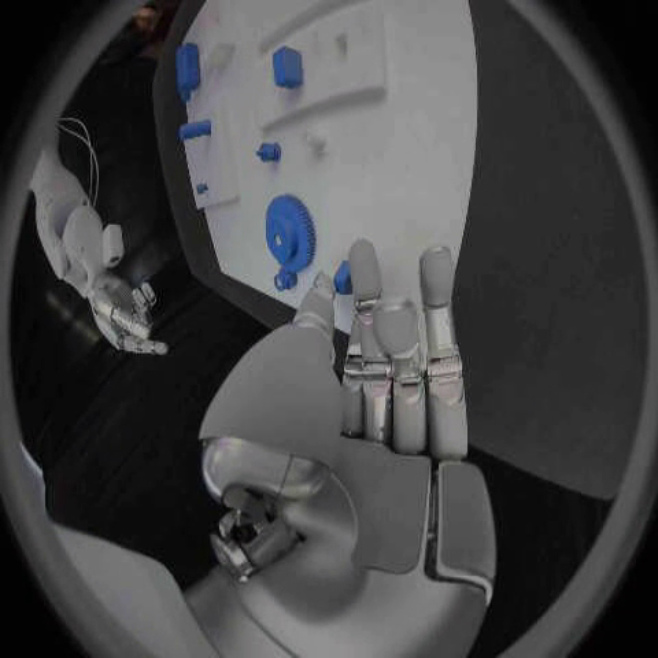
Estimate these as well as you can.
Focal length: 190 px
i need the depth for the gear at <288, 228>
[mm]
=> Depth: 154 mm.
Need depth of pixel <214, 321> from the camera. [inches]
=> I'd say 40.1 in.
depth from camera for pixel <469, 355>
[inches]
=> Close to 5.3 in.
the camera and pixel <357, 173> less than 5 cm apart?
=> No
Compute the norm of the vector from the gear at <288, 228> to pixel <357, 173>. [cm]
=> About 7.1 cm.
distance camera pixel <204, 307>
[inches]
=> 45.2 in from the camera.
